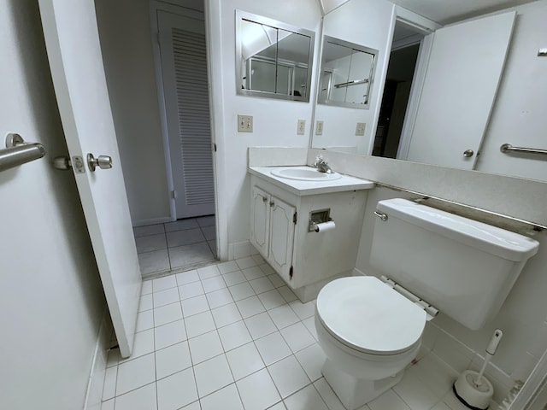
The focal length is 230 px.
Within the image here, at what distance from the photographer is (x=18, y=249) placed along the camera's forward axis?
51 cm

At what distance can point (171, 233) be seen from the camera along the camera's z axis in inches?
89.9

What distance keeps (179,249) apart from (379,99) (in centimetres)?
191

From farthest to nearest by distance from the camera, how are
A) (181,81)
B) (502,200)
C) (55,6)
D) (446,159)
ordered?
(181,81)
(446,159)
(502,200)
(55,6)

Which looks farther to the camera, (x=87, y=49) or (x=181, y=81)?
(x=181, y=81)

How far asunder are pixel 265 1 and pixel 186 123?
1.30 meters

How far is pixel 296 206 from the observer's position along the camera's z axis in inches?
47.4

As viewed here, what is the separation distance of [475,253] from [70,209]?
1.45 metres

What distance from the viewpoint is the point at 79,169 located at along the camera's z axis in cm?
75

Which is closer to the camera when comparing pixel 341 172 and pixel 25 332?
pixel 25 332

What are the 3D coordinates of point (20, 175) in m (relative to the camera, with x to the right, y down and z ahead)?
(-0.62, -0.07, 0.56)

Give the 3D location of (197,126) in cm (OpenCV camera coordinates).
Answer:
(-79, -82, 238)

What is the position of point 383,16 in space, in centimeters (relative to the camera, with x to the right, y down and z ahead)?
(66, -113, 137)

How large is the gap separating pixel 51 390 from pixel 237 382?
65 centimetres

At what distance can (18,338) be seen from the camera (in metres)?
0.47

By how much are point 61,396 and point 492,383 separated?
5.07ft

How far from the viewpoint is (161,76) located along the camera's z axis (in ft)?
6.90

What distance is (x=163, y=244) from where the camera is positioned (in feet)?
6.79

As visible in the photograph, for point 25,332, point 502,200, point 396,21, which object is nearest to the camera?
point 25,332

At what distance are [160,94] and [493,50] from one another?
2349 mm

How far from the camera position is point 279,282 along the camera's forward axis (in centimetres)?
162

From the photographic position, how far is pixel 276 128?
169 cm

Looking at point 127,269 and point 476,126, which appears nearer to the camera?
point 476,126
